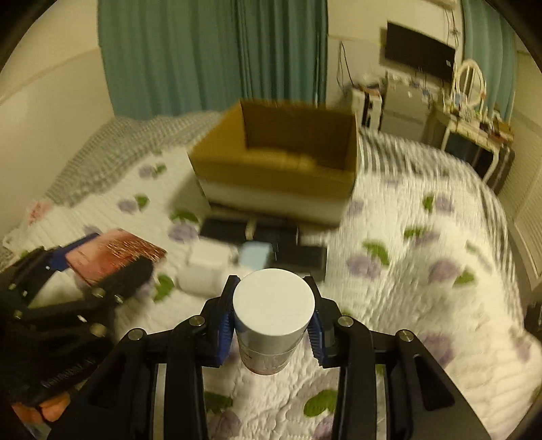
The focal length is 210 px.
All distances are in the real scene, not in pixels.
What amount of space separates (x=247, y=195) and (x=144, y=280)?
0.613 ft

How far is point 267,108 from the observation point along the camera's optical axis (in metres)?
0.343

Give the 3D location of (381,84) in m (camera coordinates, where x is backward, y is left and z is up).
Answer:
(-1.244, -0.920, 1.188)

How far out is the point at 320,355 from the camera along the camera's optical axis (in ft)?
0.216

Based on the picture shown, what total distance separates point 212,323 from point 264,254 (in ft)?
0.638

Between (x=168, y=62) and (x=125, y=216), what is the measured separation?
1.322 m

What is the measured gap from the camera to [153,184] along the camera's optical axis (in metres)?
0.369

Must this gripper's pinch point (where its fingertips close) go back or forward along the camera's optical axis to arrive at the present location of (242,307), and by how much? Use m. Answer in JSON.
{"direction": "back", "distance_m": 0.046}

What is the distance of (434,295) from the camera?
158 millimetres

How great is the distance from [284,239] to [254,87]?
2.269m

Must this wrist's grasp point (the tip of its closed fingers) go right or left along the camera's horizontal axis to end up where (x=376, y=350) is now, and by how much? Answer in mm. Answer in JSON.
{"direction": "right", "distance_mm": 38}

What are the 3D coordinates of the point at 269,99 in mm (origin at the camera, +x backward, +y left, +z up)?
(-2011, 18, 1418)

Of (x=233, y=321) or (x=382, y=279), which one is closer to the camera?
(x=233, y=321)

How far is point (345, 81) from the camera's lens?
1586 mm

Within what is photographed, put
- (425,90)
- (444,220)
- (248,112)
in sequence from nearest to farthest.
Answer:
(444,220) < (248,112) < (425,90)

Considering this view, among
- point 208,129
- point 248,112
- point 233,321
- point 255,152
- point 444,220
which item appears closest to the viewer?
point 233,321

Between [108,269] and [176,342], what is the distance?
58 mm

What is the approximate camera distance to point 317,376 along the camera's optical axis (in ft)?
0.561

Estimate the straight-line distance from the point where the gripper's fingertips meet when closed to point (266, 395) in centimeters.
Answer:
13.3

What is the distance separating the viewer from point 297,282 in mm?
95

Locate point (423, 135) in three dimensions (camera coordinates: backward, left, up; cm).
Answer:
(-151.5, -152.4, 91.6)

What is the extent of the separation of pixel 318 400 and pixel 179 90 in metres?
1.655

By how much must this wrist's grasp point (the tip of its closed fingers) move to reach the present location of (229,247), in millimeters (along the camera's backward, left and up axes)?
(-163, 59, 9)

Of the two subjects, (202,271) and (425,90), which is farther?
(425,90)

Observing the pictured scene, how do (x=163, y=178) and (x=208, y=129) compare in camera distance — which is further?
(x=208, y=129)

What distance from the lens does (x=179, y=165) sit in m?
0.401

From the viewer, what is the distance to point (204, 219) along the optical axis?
0.318m
